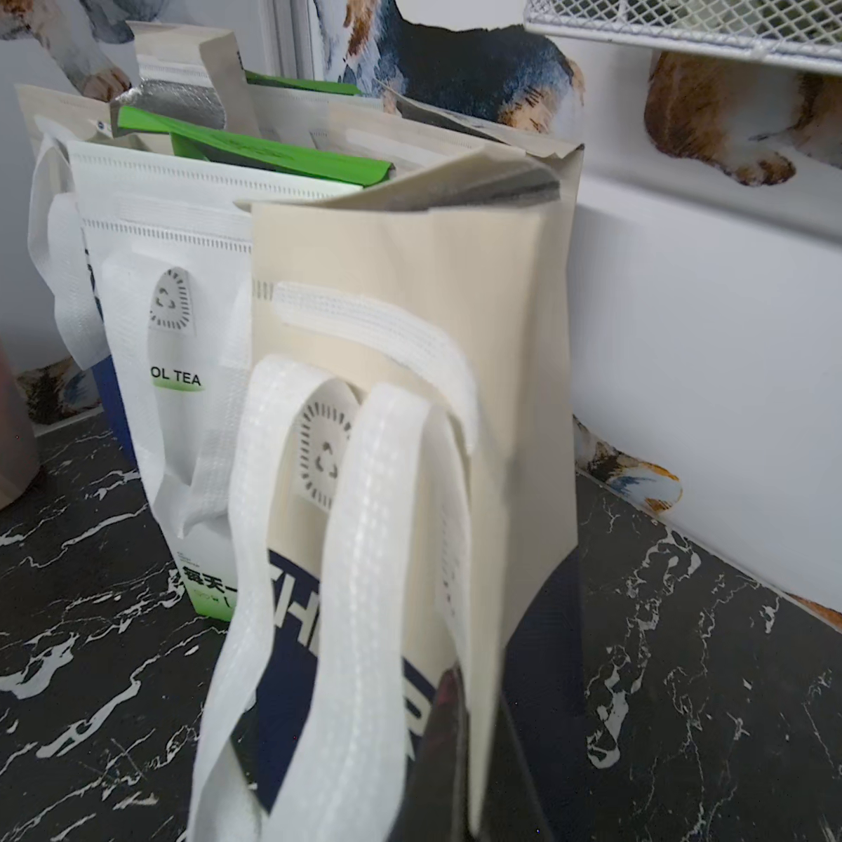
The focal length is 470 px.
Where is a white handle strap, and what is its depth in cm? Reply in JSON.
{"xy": [57, 250], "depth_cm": 26.2}
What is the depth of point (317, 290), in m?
0.120
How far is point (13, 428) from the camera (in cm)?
36.2
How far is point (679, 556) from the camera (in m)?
0.412
